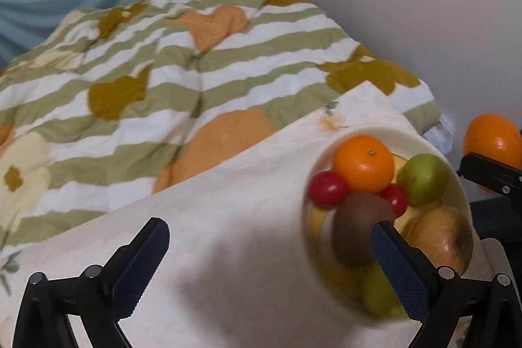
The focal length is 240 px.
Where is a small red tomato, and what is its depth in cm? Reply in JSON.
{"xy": [327, 190], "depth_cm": 18.7}
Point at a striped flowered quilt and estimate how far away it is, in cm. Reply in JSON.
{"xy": [137, 97], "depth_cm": 44.9}
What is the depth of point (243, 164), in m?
0.251
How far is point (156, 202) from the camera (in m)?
0.217
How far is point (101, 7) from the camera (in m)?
0.820
